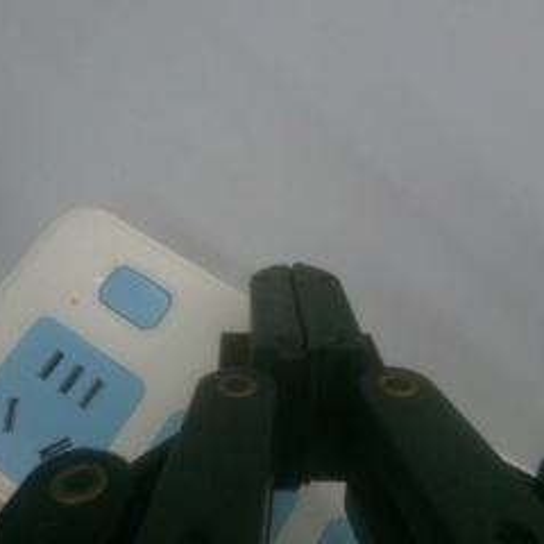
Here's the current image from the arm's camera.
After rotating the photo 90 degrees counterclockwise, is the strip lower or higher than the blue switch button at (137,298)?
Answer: Lower
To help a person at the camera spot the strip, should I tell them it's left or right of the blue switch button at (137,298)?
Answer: Left
